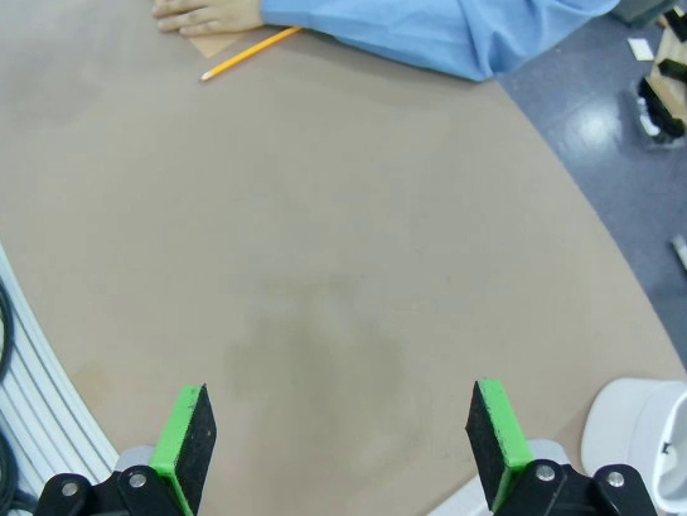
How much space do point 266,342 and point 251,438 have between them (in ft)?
0.325

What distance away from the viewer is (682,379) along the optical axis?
0.477 m

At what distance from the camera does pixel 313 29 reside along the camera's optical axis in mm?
476

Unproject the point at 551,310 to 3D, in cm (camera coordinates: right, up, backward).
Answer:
(23.2, -5.8, -47.4)

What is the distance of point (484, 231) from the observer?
0.480m

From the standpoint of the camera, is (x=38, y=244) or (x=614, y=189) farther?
(x=614, y=189)

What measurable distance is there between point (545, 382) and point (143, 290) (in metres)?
0.442

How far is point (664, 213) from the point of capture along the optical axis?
4.931 feet

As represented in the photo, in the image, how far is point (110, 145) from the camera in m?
0.459

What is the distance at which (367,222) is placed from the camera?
18.52 inches

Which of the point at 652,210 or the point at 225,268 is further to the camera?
the point at 652,210

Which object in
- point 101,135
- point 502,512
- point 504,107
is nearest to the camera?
point 502,512

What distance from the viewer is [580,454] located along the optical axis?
45.1 cm

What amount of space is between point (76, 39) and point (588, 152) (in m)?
1.614

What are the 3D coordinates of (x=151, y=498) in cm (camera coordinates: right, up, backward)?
(-4.1, -5.1, -8.3)

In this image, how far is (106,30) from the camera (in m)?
0.481

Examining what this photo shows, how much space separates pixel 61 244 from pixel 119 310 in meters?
0.105

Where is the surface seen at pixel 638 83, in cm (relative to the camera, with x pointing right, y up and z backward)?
(126.4, 75.5, -158.4)

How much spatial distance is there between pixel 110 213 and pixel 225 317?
0.170 m

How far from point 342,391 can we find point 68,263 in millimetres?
323

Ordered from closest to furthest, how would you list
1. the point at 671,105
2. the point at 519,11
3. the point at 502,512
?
the point at 502,512, the point at 519,11, the point at 671,105

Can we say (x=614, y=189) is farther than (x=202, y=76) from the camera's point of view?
Yes

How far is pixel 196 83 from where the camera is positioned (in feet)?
1.570
